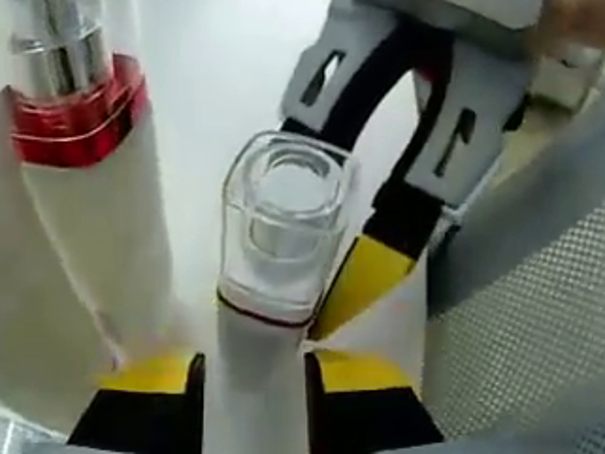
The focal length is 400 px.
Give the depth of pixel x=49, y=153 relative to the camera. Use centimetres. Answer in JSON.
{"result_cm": 7.6}
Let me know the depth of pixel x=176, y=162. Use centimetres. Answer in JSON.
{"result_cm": 25.2}
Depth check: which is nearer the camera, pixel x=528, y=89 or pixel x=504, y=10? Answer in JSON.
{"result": "pixel x=504, y=10"}
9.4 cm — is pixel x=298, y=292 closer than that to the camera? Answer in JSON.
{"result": false}
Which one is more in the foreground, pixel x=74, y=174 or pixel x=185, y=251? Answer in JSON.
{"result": "pixel x=74, y=174"}
